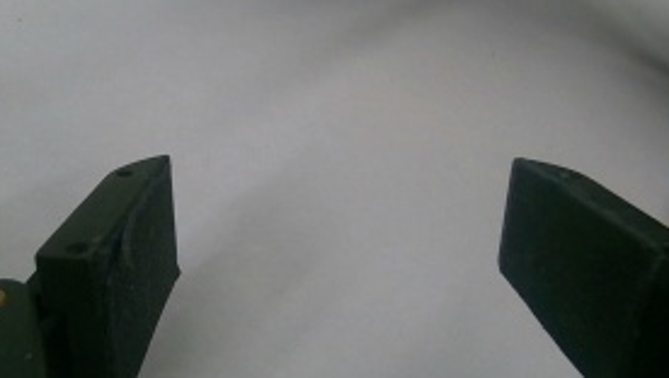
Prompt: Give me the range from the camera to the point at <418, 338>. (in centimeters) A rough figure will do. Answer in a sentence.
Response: The camera is separated from the point at <418, 338> by 16 centimeters.

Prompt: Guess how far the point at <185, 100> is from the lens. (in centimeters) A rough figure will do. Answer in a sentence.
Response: The camera is separated from the point at <185, 100> by 16 centimeters.

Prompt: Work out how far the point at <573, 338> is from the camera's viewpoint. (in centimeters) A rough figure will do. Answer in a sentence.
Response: The point at <573, 338> is at a depth of 9 centimeters.

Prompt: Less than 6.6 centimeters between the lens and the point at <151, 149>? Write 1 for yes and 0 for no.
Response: 0

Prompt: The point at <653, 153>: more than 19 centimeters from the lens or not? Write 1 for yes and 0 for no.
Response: 1

